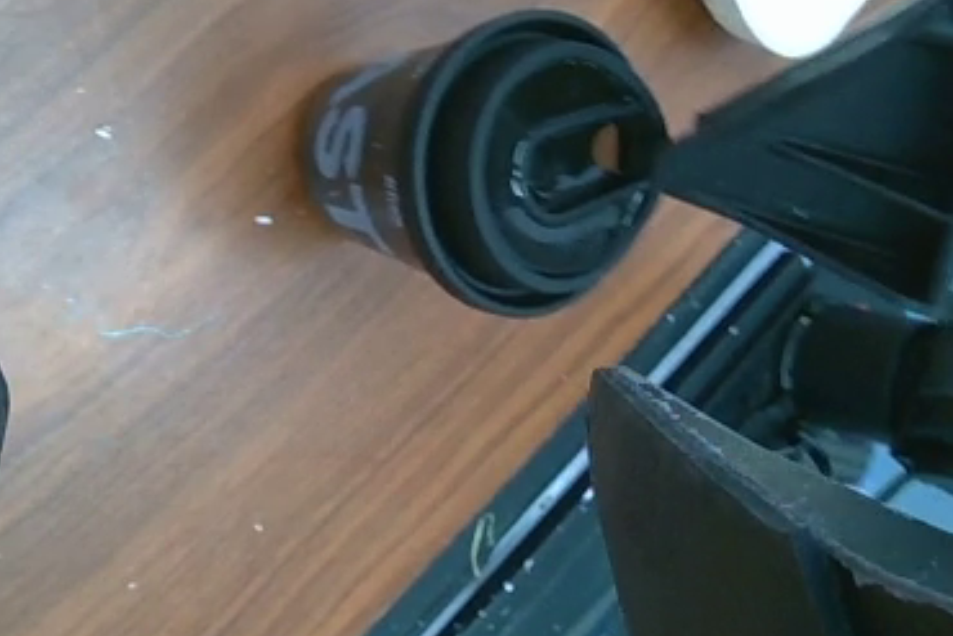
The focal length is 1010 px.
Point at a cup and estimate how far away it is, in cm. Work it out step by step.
Pixel: (488, 160)
Endpoints: (447, 45), (542, 312)
Span in pixels = √((542 - 447)² + (312 - 45)²) = 283 px
Actual span ≈ 8.3 cm
Depth = focal length × actual span / span in pixels = 1010 × 8.3 / 283 = 29.6 cm
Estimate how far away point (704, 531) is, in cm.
10.1
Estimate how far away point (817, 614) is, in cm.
7.8
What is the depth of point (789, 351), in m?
0.498
